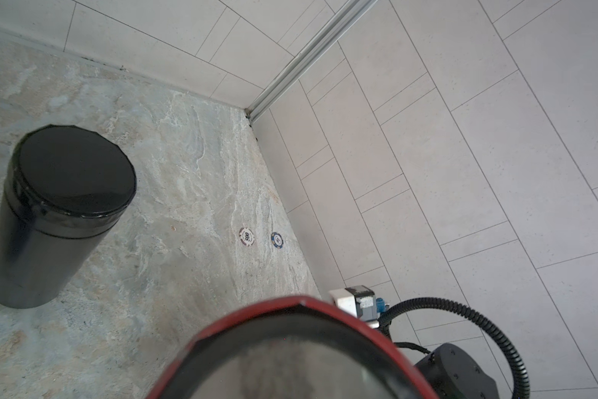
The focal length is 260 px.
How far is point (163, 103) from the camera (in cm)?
53.1
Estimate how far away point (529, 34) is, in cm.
44.8
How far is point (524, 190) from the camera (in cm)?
46.8
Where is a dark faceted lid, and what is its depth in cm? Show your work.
Pixel: (76, 171)
Opposite edges: (62, 211), (87, 130)
Apparent size = √((87 − 62)² + (211 − 130)²) = 85 px
True size ≈ 5.5 cm
Depth = focal length × true size ÷ apparent size = 260 × 5.5 ÷ 85 = 16.8 cm
